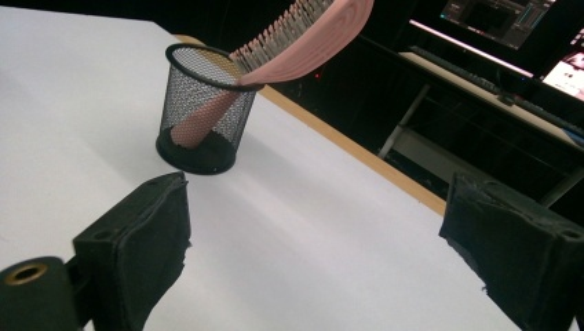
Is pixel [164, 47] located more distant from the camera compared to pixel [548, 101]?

no

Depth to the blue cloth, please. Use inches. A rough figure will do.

I don't see the blue cloth anywhere in the frame.

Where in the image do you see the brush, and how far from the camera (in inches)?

[303, 37], 8 inches

